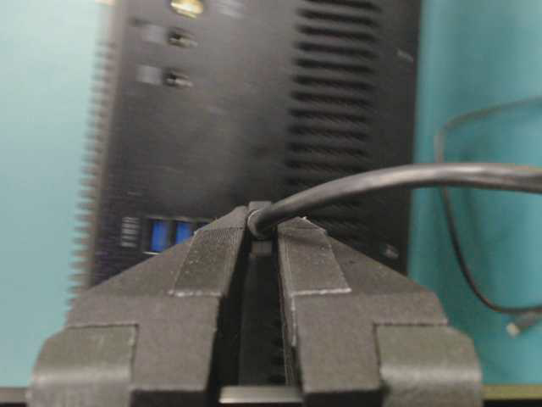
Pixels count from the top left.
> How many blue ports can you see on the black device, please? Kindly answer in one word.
Two
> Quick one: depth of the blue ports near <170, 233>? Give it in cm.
20.3
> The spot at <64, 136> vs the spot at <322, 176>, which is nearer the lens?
spot at <322, 176>
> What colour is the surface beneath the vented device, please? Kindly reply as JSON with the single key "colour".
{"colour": "light blue"}
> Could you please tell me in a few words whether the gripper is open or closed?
Closed on a cable
